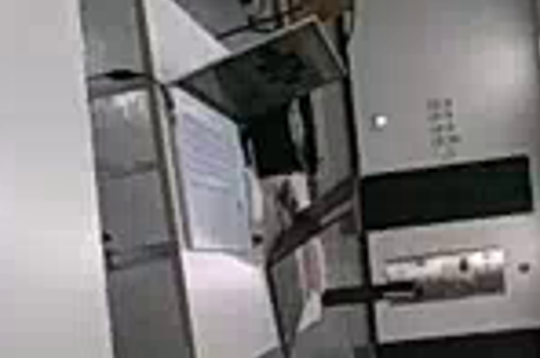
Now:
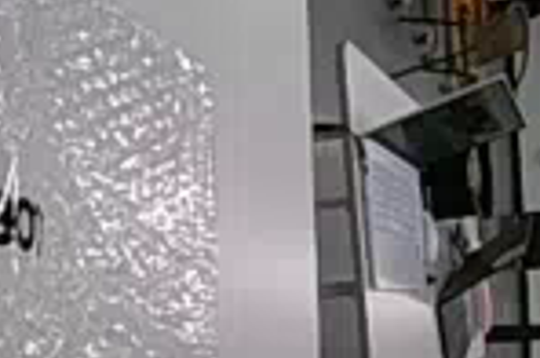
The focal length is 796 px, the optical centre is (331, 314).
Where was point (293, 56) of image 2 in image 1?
out of view
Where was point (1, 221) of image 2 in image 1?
out of view
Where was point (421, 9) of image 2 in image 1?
out of view
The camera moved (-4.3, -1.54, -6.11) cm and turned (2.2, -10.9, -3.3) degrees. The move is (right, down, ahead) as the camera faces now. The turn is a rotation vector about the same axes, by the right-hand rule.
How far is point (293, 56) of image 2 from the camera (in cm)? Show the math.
Same point in image 1: out of view, so can't triangulate
Estimated depth ≈ 67.8 cm
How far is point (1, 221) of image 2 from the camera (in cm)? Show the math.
Same point in image 1: out of view, so can't triangulate
Estimated depth ≈ 31.0 cm
